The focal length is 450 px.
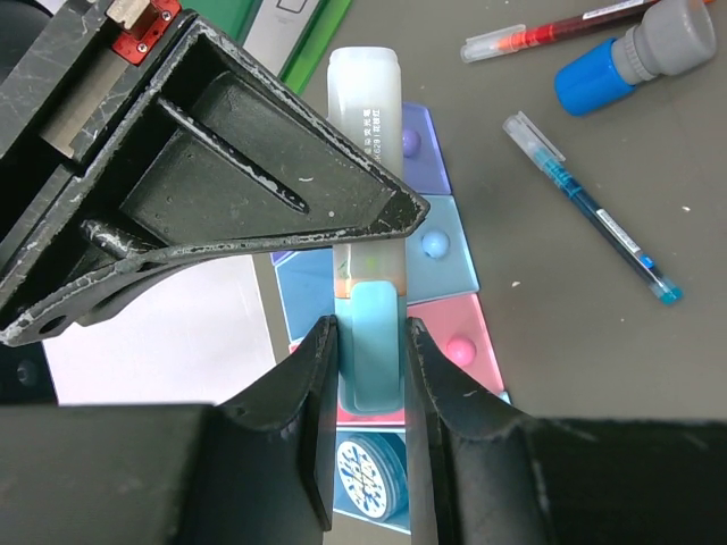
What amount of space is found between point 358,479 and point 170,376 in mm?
305

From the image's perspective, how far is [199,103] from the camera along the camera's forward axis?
0.418 ft

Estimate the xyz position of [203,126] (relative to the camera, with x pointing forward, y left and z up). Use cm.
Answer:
(12.3, 4.6, 4.1)

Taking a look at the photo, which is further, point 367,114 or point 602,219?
point 602,219

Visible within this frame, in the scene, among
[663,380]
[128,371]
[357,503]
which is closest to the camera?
[663,380]

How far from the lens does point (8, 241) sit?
0.367 ft

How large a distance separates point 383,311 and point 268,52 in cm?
38.7

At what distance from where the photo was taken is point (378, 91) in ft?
0.441

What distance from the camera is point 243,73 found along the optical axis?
0.400ft

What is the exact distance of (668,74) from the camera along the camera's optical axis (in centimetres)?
20.1

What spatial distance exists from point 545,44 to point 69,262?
0.270 meters

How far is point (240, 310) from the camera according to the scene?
604 mm

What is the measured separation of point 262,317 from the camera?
0.618 metres

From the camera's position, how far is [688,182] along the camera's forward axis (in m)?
0.213

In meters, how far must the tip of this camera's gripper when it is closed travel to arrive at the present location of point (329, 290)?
0.292

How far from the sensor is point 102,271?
0.378ft

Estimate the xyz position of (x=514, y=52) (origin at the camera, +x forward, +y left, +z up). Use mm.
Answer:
(279, -92, 140)

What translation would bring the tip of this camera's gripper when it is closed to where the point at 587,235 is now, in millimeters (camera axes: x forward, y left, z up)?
(106, -125, 41)

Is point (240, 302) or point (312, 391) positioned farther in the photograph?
point (240, 302)

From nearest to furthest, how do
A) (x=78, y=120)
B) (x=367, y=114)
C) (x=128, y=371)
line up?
(x=78, y=120)
(x=367, y=114)
(x=128, y=371)

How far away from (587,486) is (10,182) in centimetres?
14.2

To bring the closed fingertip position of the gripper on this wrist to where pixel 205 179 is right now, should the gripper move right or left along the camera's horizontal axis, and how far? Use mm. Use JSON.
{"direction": "left", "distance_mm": 49}

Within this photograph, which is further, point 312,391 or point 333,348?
point 333,348

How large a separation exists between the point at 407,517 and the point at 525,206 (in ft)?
0.758

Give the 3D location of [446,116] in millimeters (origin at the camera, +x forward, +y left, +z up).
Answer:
(326, -57, 116)

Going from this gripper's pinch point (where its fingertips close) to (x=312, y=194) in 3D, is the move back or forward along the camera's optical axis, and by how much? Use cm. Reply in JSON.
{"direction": "back", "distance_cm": 1.8}

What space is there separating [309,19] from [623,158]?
31.2 cm
